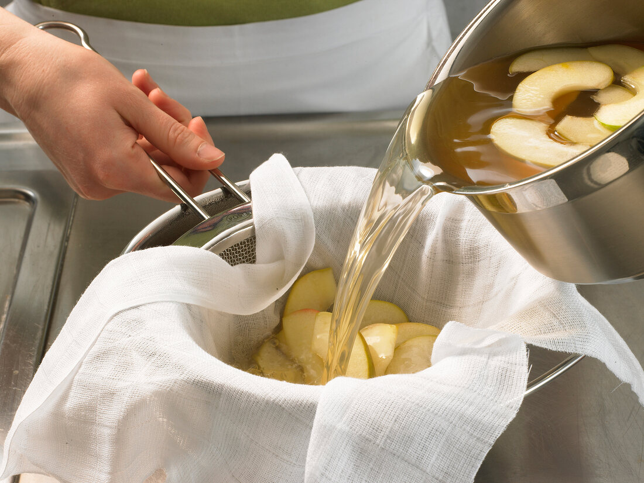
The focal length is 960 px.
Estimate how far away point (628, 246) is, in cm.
45.6
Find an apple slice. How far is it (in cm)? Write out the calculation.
Pixel: (531, 141)
Edges: (491, 128), (575, 155)
Size in pixels = √((575 − 491)² + (155 − 128)²) = 88 px
Actual size ≈ 4.6 cm
Depth = focal length × actual size ÷ size in pixels = 960 × 4.6 ÷ 88 = 50.2 cm
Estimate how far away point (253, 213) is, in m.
0.613
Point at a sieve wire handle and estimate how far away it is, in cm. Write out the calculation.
Pixel: (157, 168)
Edges: (55, 21), (209, 216)
Size in pixels = √((209 − 55)² + (216 − 21)²) = 248 px
Actual size ≈ 16.5 cm
Depth = focal length × actual size ÷ size in pixels = 960 × 16.5 ÷ 248 = 63.9 cm
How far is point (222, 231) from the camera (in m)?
0.605
